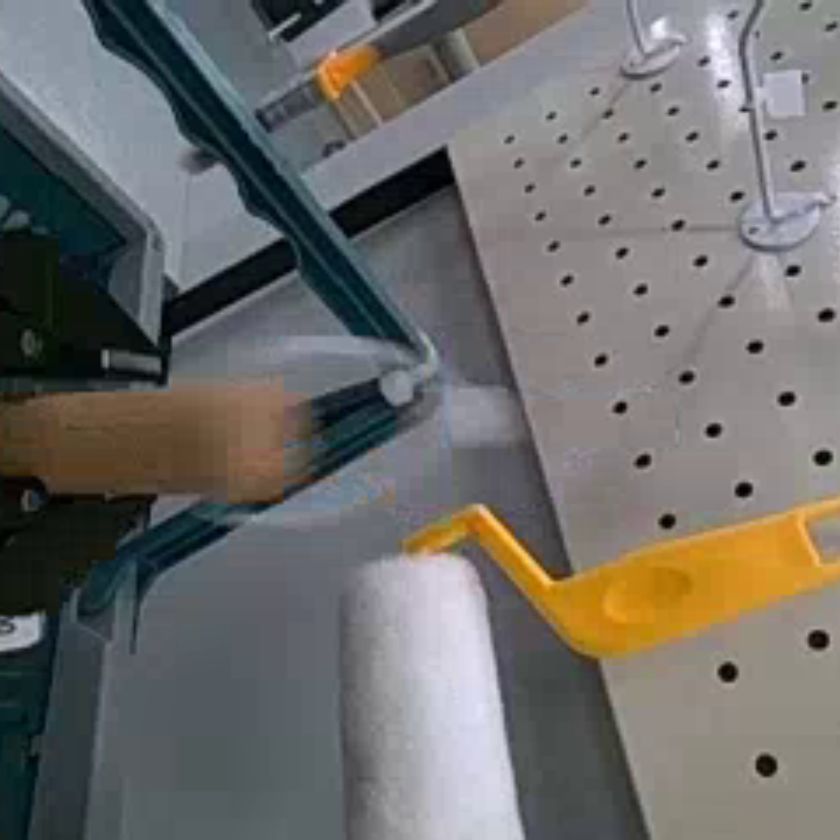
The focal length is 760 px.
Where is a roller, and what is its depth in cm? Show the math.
Location: (425, 761)
Opposite edges: (340, 705), (497, 695)
Apparent size = sqrt((497 - 340)**2 + (705 - 695)**2) = 157 px
Actual size ~ 4.0 cm
Distance from the camera = focal length * actual size / apparent size = 760 * 4.0 / 157 = 19.4 cm
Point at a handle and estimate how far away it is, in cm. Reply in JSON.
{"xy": [813, 516], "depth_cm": 17.9}
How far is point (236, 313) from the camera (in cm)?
55.4
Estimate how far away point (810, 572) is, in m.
0.171
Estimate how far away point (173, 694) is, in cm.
38.4
